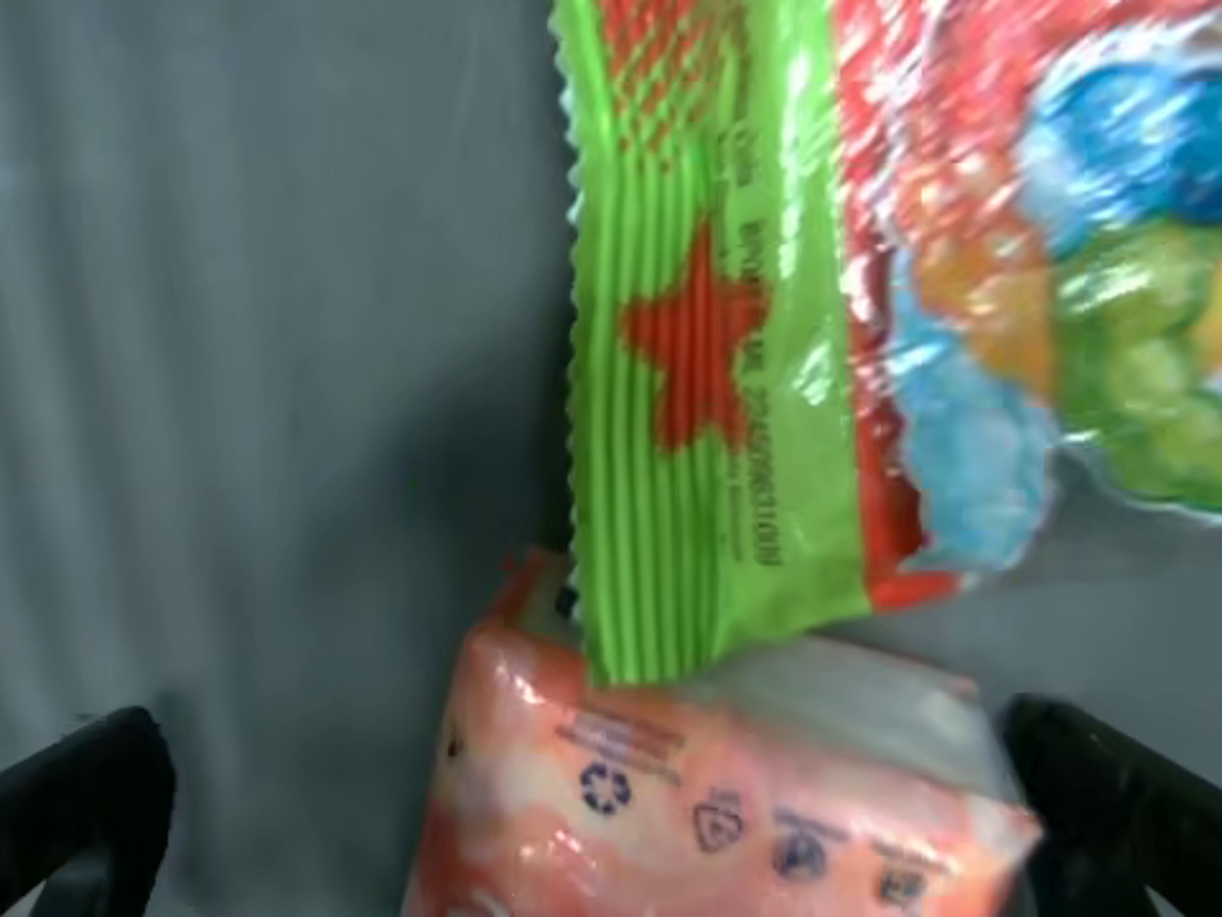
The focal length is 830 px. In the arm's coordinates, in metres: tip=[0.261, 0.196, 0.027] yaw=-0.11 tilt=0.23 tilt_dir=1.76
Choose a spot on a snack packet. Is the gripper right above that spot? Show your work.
Snack packet: at (701, 332)
Going straight down, the gripper lands at: (589, 753)
Offset right in the image ~ 0.010 m
Offset up in the image ~ 0.049 m
Image right, in the arm's axes = (cos(yaw), sin(yaw)) = (cos(-0.11), sin(-0.11)) = (0.994, -0.110)
Image up, in the arm's axes = (-sin(yaw), cos(yaw)) = (0.110, 0.994)
Move = offset right * image right + offset up * image up = 0.010 * (0.994, -0.110) + 0.049 * (0.110, 0.994) = (0.015, 0.048) m
Target = tip + move = (0.261, 0.196) + (0.015, 0.048) = (0.276, 0.244) m
Distance to move = sqrt(0.015**2 + 0.048**2) = 0.050 m
Lined up (within 0.02 m)? 0.050 >= 0.02, so no
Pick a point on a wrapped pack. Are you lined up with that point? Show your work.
Wrapped pack: at (724, 790)
Going straight down, the gripper lands at: (589, 753)
Offset right in the image ~ 0.013 m
Offset up in the image ~ 0.010 m, after correcting for the viewing angle (in raw pixels, the point is below the landing spot)
Image right, in the arm's axes = (cos(yaw), sin(yaw)) = (cos(-0.11), sin(-0.11)) = (0.994, -0.110)
Image up, in the arm's axes = (-sin(yaw), cos(yaw)) = (0.110, 0.994)
Move = offset right * image right + offset up * image up = 0.013 * (0.994, -0.110) + 0.010 * (0.110, 0.994) = (0.014, 0.009) m
Target = tip + move = (0.261, 0.196) + (0.014, 0.009) = (0.275, 0.205) m
Distance to move = sqrt(0.014**2 + 0.009**2) = 0.017 m
Lined up (within 0.02 m)? 0.017 < 0.02, so yes
